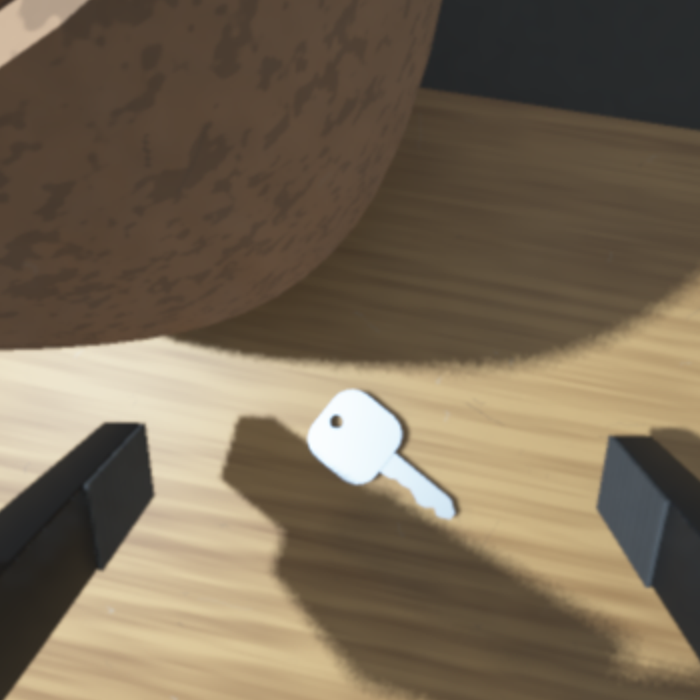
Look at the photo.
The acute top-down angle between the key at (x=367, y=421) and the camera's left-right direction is 39 deg.
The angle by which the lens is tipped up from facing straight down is 6 deg.
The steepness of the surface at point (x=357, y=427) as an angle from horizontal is 0 deg.
